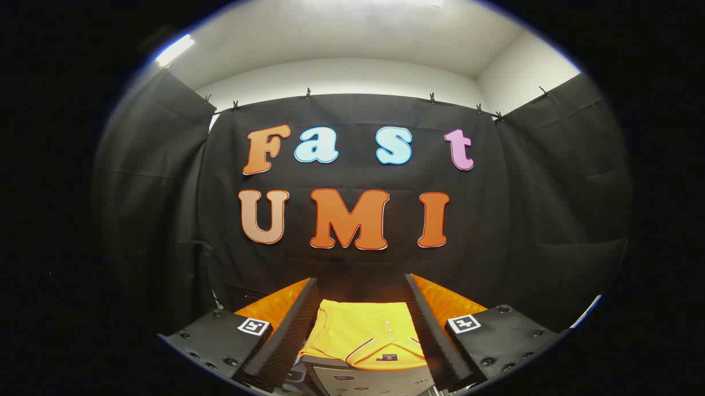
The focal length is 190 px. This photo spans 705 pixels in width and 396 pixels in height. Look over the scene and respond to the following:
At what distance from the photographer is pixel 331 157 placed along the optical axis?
1044 mm

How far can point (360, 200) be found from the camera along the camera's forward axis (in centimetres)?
96.4

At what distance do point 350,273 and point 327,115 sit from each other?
1.118 m

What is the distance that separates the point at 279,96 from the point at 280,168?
2.895 feet

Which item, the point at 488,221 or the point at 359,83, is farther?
the point at 359,83

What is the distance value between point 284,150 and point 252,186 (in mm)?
320

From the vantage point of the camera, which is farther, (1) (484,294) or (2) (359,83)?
(2) (359,83)

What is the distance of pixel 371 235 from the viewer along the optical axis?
3.030ft

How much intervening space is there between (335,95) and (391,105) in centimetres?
42.3

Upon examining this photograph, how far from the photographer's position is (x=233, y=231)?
0.979 meters

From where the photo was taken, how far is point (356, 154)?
104.8 centimetres

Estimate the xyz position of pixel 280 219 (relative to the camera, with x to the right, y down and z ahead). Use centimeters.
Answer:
(-39.2, 13.4, 96.4)

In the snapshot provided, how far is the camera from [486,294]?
2.936ft

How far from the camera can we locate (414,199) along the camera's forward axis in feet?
3.200

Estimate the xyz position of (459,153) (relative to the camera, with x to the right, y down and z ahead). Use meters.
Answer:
(0.717, -0.356, 1.086)

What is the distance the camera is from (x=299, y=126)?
3.658ft

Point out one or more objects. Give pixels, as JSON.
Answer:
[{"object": "grey panel", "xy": [363, 384]}, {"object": "folded yellow shirt", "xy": [363, 334]}]
